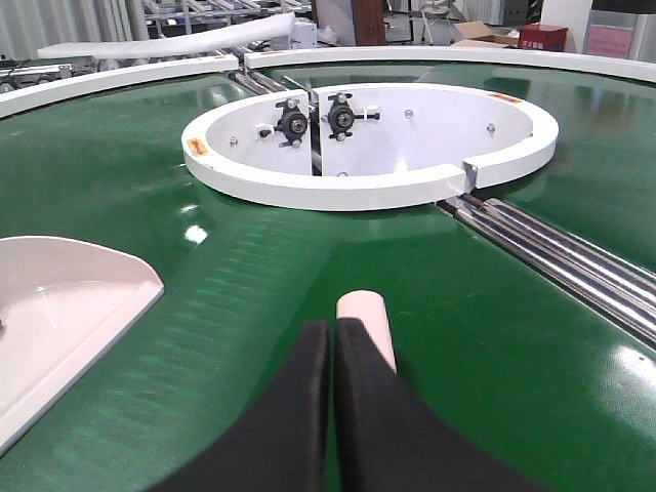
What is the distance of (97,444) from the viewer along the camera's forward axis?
35.8cm

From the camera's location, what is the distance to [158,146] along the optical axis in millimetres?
918

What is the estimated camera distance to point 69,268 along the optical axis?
52.6 centimetres

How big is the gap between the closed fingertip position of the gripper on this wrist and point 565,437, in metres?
0.299

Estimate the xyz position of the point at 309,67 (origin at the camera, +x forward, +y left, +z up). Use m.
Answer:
(1.610, 0.069, 0.514)

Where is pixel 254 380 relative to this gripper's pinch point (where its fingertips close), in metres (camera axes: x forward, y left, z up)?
(0.285, 0.061, -0.092)

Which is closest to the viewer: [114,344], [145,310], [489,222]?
[114,344]

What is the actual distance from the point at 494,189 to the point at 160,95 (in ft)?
2.903

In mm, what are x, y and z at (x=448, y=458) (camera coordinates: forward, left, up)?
(64, -15, -29)

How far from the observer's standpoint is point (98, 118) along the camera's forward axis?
1.098 metres

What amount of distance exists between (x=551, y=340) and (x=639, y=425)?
3.70 inches

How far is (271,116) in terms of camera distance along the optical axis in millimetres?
1064

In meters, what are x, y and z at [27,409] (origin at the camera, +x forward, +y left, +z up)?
(0.383, 0.229, -0.136)

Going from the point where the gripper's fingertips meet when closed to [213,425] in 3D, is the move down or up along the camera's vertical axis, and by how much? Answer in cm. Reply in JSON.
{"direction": "down", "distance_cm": 11.3}

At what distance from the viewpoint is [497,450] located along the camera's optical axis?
0.342m

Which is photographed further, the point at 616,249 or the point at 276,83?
the point at 276,83

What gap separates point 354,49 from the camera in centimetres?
164.2

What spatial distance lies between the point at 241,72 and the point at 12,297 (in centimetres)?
110.5

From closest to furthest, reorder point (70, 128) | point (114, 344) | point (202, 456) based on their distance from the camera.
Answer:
point (202, 456), point (114, 344), point (70, 128)

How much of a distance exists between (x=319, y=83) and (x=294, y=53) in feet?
0.888

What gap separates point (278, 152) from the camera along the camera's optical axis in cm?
109.5

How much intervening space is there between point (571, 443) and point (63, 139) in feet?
3.169

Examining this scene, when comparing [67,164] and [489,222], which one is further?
[67,164]

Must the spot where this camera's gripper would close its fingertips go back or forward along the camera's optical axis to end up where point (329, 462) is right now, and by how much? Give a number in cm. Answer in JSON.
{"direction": "forward", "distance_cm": 21.9}

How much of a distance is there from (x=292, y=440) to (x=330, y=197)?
23.02 inches

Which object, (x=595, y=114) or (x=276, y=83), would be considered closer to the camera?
(x=595, y=114)

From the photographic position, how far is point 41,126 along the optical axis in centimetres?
104.3
